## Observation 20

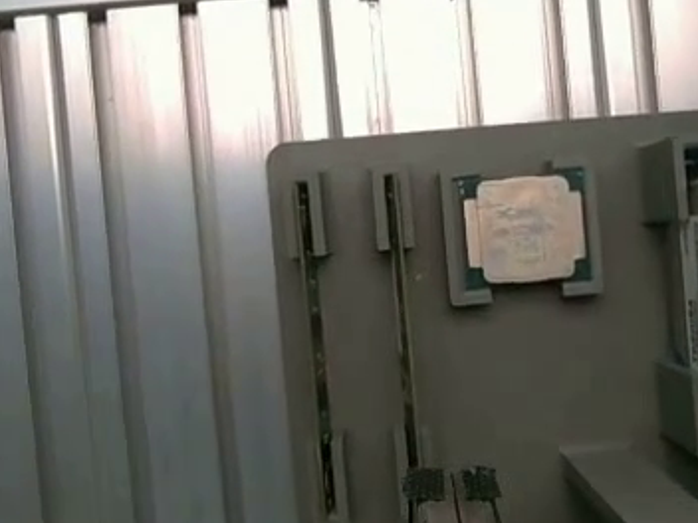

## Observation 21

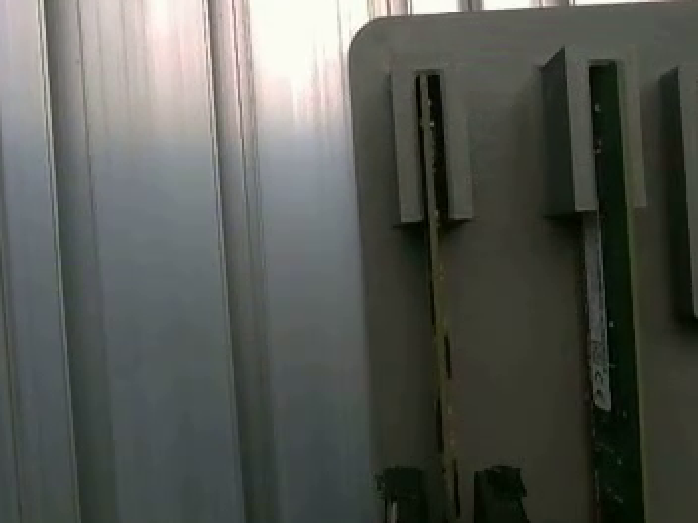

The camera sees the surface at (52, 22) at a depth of 19 centimetres.
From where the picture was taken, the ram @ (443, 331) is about 17 centimetres away.
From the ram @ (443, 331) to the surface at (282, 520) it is 6 centimetres.
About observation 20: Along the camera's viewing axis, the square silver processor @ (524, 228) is 32 centimetres out.
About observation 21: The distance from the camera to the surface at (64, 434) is 19 centimetres.
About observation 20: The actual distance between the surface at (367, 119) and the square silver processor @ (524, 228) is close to 8 centimetres.
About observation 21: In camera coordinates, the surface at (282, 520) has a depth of 19 centimetres.
